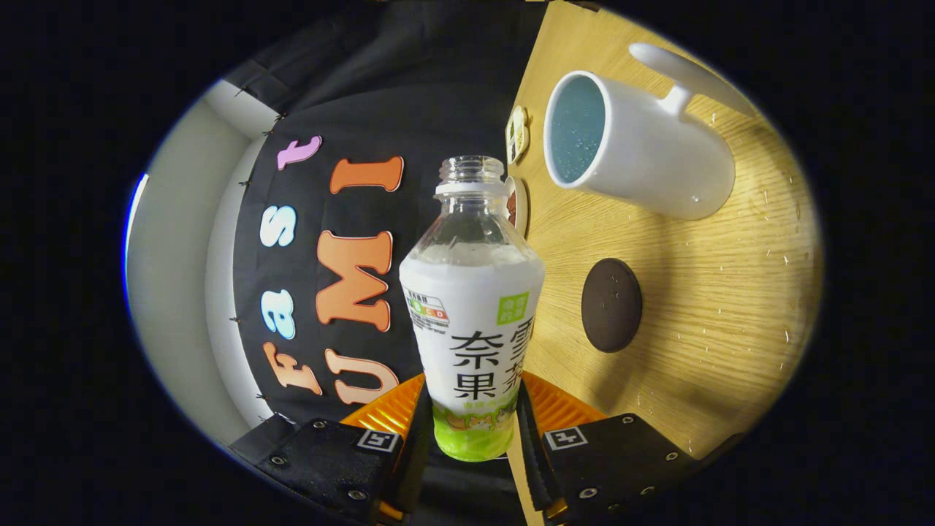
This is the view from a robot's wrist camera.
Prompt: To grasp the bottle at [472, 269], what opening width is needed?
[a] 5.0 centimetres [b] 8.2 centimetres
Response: [a]

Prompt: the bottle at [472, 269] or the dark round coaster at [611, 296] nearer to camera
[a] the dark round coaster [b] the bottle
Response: [b]

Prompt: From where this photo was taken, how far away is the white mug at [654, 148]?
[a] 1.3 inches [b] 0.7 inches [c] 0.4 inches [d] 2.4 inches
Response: [d]

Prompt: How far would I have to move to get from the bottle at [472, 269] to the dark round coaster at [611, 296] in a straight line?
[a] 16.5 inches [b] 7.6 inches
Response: [b]

